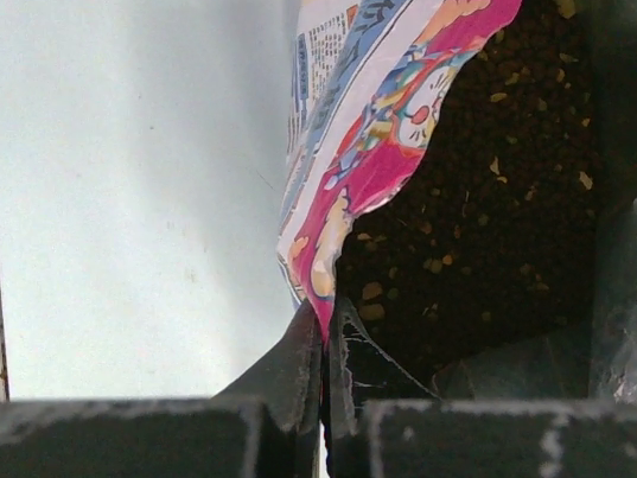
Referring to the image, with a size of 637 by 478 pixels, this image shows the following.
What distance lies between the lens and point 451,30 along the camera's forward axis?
0.12 metres

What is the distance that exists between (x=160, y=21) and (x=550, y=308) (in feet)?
1.23

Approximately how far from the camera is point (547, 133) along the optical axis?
0.991 feet

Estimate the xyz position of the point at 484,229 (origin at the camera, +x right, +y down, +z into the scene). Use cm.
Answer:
(10.6, -0.6, 32.0)

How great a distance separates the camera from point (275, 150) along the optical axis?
1.408 feet

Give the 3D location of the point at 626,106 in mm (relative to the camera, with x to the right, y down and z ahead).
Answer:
(158, -68, 255)

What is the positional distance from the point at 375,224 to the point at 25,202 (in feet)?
1.04

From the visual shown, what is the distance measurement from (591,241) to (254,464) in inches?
13.17

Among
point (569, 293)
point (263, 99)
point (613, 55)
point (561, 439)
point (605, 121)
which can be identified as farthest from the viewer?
point (263, 99)

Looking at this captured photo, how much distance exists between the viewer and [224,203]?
436 mm

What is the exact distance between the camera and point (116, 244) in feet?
1.46

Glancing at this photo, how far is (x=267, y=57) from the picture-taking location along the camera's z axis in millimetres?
425

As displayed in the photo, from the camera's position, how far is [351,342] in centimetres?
10.5

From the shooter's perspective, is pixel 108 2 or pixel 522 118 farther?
pixel 108 2

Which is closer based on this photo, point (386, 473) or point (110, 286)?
point (386, 473)

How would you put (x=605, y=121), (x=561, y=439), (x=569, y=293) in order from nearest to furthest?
(x=561, y=439) < (x=605, y=121) < (x=569, y=293)

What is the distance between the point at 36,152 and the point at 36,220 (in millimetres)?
58

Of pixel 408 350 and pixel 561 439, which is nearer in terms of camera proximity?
pixel 561 439

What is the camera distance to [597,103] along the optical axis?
0.945 ft

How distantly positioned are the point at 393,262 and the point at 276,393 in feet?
0.82

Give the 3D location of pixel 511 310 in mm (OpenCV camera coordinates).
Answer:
(126, 46, 327)

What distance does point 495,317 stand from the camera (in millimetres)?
328

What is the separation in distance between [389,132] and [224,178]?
326mm
